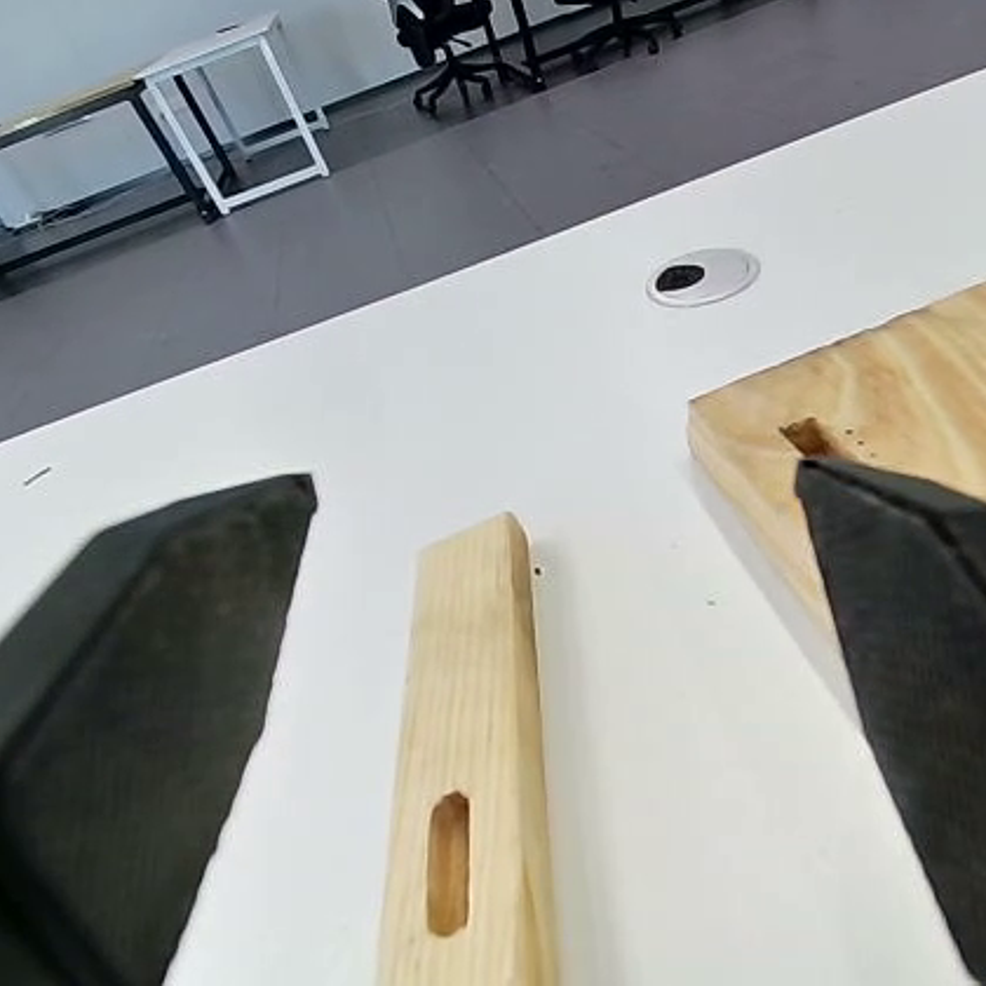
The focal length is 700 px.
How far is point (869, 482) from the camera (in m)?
0.080
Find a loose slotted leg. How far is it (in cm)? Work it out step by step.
Position in the image: (475, 752)
Endpoints: (397, 750), (543, 750)
Size in the image = 543 - 397 = 146 px
Real size ≈ 4.0 cm
Distance = focal length × real size / size in the image = 700 × 4.0 / 146 = 19.2 cm
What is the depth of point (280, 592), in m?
0.089
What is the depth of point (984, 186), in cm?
37.3
